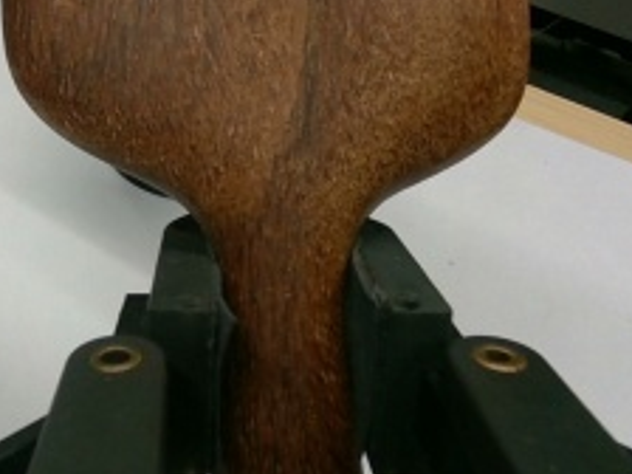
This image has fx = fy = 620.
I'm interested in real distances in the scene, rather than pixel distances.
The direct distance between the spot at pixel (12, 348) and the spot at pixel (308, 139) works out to 18.0 centimetres.
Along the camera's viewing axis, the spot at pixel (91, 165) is 29.1 centimetres out.
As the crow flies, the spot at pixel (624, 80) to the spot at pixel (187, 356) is 215.5 centimetres.
